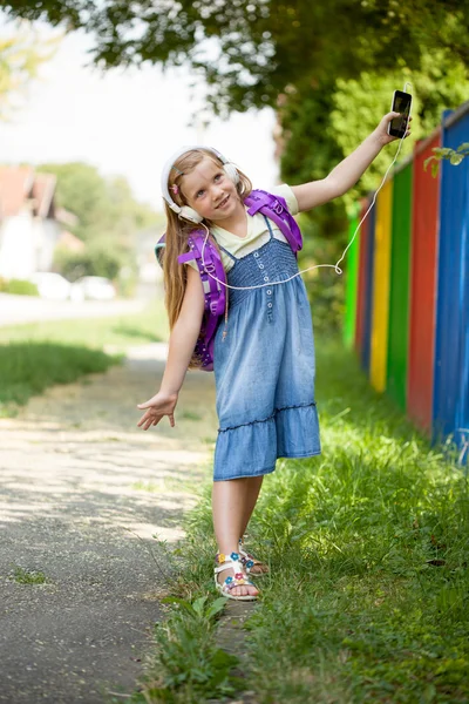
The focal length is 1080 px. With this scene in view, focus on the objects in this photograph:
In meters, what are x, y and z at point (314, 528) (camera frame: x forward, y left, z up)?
(3.87, -0.29, -0.63)

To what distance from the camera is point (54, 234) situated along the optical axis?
223 feet

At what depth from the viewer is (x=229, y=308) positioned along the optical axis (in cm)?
349

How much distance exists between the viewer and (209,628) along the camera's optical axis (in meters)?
2.83

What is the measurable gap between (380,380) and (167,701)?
6584mm

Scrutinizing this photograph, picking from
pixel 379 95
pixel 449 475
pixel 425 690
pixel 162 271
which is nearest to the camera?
pixel 425 690

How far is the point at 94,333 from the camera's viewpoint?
18.5 metres

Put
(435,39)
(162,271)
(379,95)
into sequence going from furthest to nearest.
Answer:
(379,95) > (435,39) > (162,271)

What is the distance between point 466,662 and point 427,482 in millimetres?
2066

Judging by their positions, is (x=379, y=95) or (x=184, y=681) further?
(x=379, y=95)

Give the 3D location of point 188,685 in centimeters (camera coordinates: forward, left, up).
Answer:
(239, 10, -74)

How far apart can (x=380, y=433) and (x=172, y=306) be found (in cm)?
262

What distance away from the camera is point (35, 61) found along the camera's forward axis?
54.3ft

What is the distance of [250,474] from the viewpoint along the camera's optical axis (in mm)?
3354

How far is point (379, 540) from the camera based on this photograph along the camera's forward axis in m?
3.71

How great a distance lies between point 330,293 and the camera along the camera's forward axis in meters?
16.8

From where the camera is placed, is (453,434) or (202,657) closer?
(202,657)

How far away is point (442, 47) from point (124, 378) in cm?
592

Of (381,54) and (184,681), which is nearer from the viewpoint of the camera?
(184,681)

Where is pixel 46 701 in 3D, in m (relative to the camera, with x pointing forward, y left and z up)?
(2.47, 0.43, -0.80)

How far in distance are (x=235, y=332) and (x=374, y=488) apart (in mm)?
1274

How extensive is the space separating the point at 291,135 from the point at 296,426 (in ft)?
43.4

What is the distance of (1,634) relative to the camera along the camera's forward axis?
296cm
